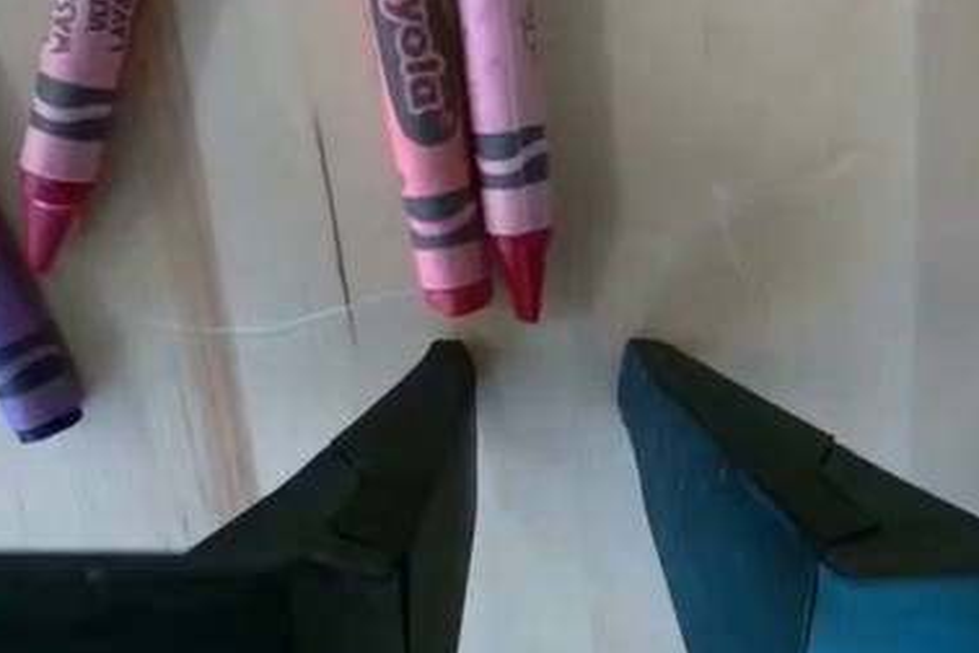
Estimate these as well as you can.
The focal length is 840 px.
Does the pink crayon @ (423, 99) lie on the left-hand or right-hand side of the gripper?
Should be left.

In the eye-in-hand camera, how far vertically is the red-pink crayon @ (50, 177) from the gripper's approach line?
Just 2.9 cm up.

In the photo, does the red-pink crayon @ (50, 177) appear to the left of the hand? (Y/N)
Y.

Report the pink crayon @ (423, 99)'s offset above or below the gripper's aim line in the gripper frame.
Should be 3.8 cm up.

